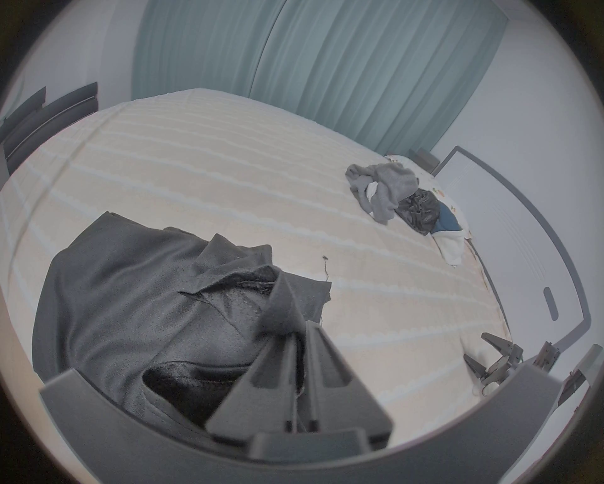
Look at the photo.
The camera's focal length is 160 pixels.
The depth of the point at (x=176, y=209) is 7.2 inches.
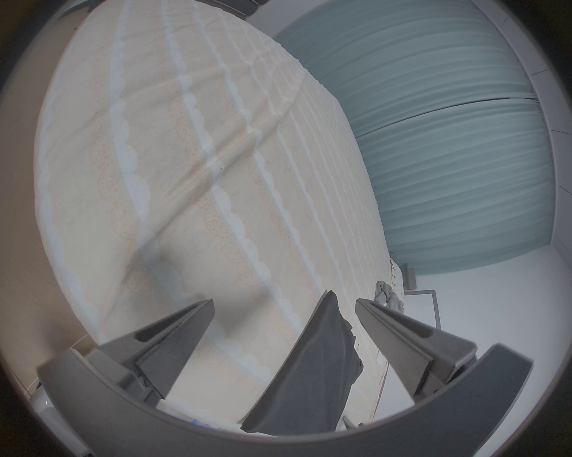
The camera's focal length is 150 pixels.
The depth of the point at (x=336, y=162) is 17.3 inches.
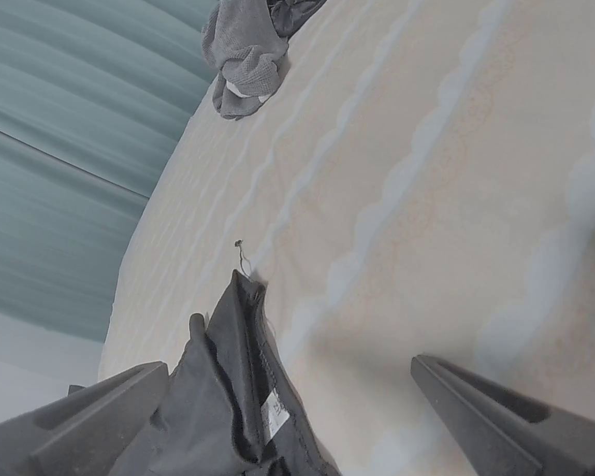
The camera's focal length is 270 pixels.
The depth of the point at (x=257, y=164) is 10.4 inches.
